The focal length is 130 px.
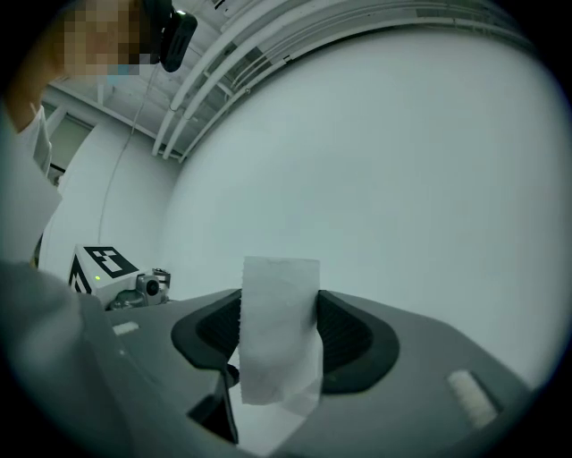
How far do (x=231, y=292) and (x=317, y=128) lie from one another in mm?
366

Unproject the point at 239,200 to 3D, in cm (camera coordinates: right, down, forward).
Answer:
(-12.9, -7.0, 37.7)

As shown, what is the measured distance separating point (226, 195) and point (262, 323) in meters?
0.442

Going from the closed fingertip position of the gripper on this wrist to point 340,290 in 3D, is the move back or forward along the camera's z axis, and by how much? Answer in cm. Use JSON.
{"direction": "forward", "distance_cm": 6.6}

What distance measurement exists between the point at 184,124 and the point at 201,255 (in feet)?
5.137

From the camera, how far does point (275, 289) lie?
80mm

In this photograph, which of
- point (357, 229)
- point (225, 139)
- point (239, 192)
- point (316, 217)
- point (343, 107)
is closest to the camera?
point (357, 229)

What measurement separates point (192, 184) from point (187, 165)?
0.873 metres

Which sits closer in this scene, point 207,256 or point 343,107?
point 343,107

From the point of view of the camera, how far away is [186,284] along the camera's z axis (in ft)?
1.525

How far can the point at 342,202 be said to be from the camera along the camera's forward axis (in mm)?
206

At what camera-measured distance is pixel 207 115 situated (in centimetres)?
126.2

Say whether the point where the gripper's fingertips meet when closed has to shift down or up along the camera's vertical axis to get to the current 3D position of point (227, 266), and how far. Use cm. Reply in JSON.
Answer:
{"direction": "down", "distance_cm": 5.5}

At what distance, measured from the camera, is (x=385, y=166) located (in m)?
0.177

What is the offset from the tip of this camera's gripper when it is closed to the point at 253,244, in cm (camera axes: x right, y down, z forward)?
(-6.3, -0.9, 18.9)

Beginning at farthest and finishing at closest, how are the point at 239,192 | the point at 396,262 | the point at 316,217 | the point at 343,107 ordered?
the point at 239,192 > the point at 343,107 > the point at 316,217 > the point at 396,262

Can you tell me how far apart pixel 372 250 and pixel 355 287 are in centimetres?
5.5

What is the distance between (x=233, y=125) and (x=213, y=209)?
0.639 meters

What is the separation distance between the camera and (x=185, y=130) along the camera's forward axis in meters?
1.364

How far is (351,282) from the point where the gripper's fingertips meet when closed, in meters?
0.120

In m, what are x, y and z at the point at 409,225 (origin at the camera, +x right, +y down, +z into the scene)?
(0.166, 0.001, 0.141)

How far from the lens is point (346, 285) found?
16.9 centimetres

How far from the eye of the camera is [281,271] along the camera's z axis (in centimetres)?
8.3

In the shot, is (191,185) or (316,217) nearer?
(316,217)

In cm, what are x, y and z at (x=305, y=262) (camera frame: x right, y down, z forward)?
(1.4, 2.6, 8.9)

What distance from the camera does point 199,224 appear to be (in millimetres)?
519

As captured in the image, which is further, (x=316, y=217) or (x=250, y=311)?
(x=316, y=217)
